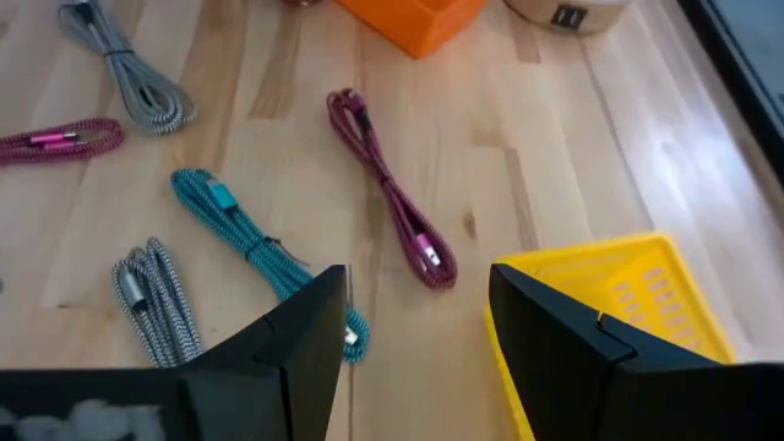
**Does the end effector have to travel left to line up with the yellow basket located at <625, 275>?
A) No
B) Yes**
A

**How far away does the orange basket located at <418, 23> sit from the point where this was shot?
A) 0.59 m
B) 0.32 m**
B

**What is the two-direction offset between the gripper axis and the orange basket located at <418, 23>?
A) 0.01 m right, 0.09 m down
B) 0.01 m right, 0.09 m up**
B

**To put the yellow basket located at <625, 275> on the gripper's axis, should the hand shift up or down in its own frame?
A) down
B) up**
A

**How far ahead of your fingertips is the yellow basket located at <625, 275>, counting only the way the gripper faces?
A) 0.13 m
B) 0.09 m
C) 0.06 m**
A

